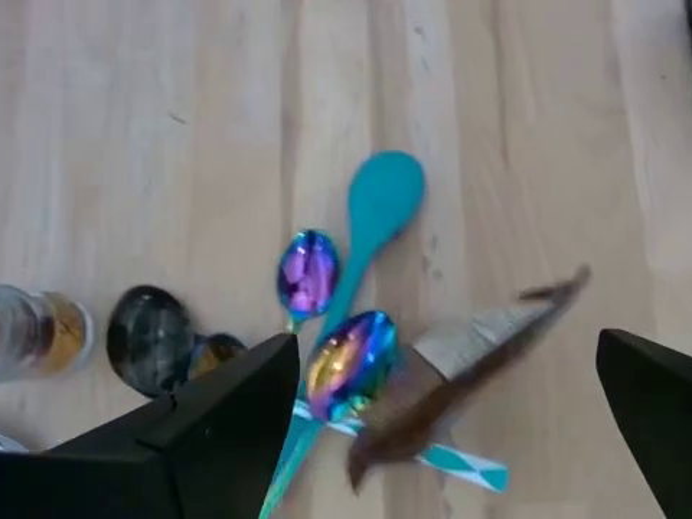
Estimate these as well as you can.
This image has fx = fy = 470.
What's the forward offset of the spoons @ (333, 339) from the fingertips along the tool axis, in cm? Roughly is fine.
About 10 cm along the axis.

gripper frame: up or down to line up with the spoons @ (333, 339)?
Go down.

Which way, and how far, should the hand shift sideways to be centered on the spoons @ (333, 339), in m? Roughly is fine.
That's 0.04 m left.

